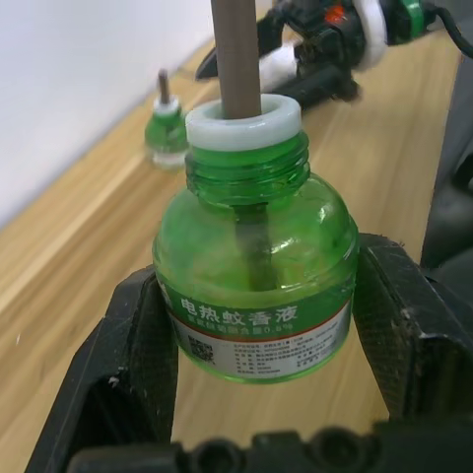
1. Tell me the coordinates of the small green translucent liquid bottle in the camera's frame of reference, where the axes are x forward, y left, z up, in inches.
(2.8, -0.2, 0.3)
